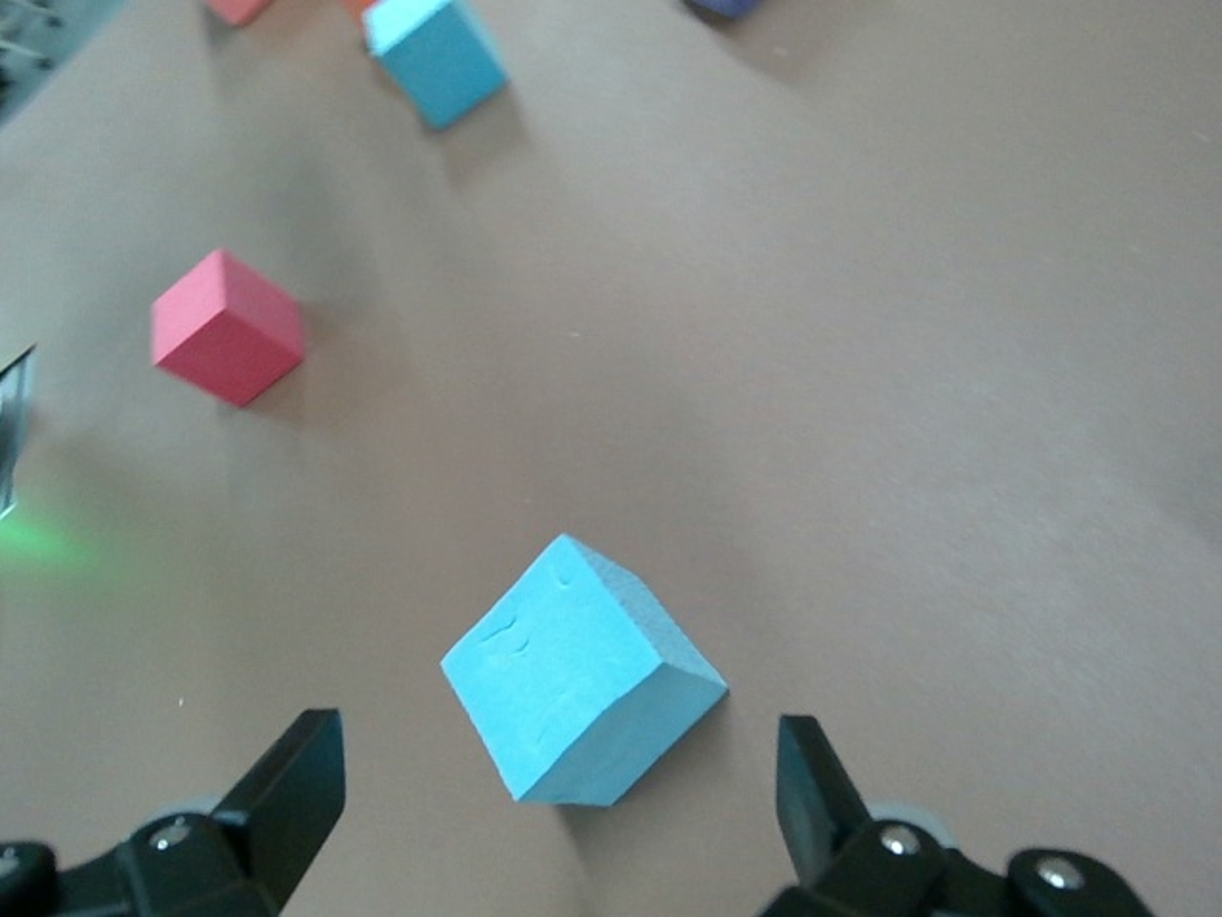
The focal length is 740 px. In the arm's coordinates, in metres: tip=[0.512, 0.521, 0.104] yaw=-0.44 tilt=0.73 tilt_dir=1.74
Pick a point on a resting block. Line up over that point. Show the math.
Resting block: pixel (579, 679)
Where the gripper would land: (736, 763)
Gap right in the picture ≈ -0.029 m
Gap up in the picture ≈ 0.022 m
Picture right, in the arm's axes = (cos(yaw), sin(yaw)) = (cos(-0.44), sin(-0.44)) = (0.905, -0.426)
Picture up, in the arm's axes = (-sin(yaw), cos(yaw)) = (0.426, 0.905)
Move = gap right × picture right + gap up × picture up = -0.029 × (0.905, -0.426) + 0.022 × (0.426, 0.905) = (-0.017, 0.032) m
Target = tip + move = (0.512, 0.521) + (-0.017, 0.032) = (0.495, 0.553) m
Length of the move = √((-0.017)² + 0.032²) = 0.036 m
Lined up before moving (within 0.02 m)? 0.036 ≥ 0.02, so no
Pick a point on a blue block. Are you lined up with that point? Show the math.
Blue block: pixel (430, 42)
Where the gripper would land: (736, 763)
Gap right in the picture ≈ -0.141 m
Gap up in the picture ≈ 0.415 m
Picture right, in the arm's axes = (cos(yaw), sin(yaw)) = (cos(-0.44), sin(-0.44)) = (0.905, -0.426)
Picture up, in the arm's axes = (-sin(yaw), cos(yaw)) = (0.426, 0.905)
Move = gap right × picture right + gap up × picture up = -0.141 × (0.905, -0.426) + 0.415 × (0.426, 0.905) = (0.049, 0.436) m
Target = tip + move = (0.512, 0.521) + (0.049, 0.436) = (0.561, 0.957) m
Length of the move = √(0.049² + 0.436²) = 0.439 m
Lined up (within 0.02 m)? 0.439 ≥ 0.02, so no
